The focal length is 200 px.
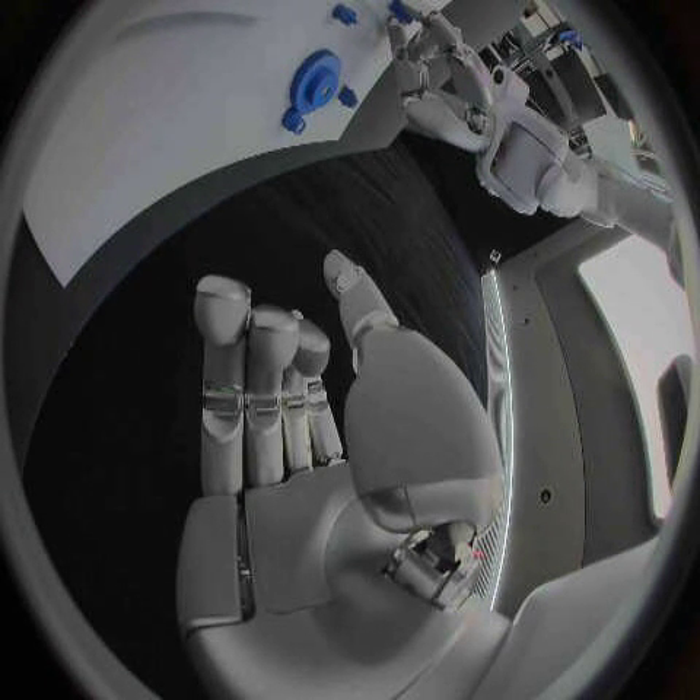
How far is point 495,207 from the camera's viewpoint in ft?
5.567

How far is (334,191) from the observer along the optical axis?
3.284ft

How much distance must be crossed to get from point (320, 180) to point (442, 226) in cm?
144.4

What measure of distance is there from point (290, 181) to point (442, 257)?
4.438ft

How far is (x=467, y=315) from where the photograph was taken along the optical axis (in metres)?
1.583

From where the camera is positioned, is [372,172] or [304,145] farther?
[372,172]

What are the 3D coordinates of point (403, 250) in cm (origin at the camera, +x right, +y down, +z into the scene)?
(39.5, -54.3, 123.2)

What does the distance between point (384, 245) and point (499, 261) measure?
6.777ft

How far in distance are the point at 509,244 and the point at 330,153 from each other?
2667 millimetres

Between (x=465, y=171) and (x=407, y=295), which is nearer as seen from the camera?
(x=407, y=295)

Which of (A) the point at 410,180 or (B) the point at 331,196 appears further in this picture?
(A) the point at 410,180

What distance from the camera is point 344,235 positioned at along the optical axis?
96.7cm

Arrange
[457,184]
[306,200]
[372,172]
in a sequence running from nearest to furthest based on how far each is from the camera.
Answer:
[306,200], [372,172], [457,184]

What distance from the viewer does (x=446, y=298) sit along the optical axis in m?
1.424

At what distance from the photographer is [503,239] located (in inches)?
72.03

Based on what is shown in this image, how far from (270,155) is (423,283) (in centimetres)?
126.7

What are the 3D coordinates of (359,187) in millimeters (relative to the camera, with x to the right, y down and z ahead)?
(99, -867, 1139)

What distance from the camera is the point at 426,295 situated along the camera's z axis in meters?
1.263

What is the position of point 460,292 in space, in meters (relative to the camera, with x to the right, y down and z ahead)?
(1.062, -0.428, 1.604)

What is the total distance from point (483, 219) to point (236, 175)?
2742 millimetres

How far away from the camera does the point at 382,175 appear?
135.6 centimetres

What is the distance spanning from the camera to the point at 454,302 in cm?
148.3

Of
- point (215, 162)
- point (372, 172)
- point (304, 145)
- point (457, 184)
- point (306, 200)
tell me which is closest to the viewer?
point (215, 162)
